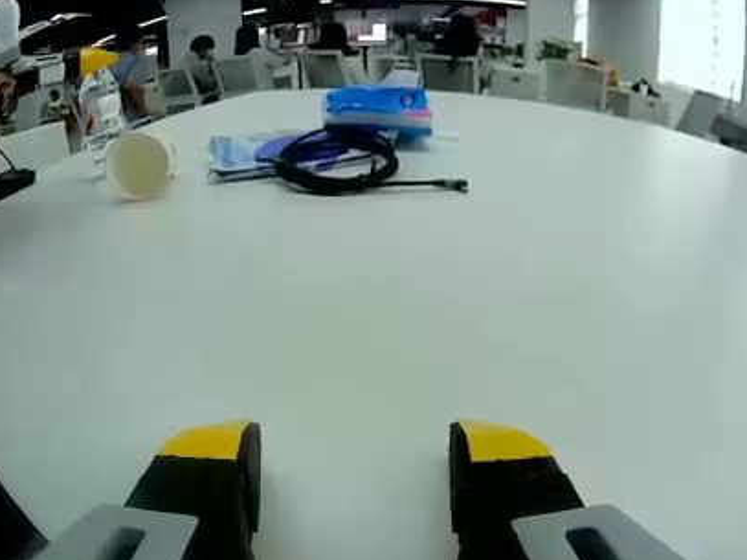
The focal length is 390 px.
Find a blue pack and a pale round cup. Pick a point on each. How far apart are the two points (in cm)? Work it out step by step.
Blue pack: pixel (367, 107), depth ≈ 45.4 cm
Pale round cup: pixel (142, 158), depth ≈ 35.2 cm
Difference in the image plane ≈ 25.0 cm
Depth difference = 45.4 - 35.2 = 10.2 cm
Total distance = √(difference in the image plane² + depth difference²) = √(25.0² + 10.2²) = 27.0 cm
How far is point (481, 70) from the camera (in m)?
2.634
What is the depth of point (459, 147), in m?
0.486
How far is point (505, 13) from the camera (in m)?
4.758
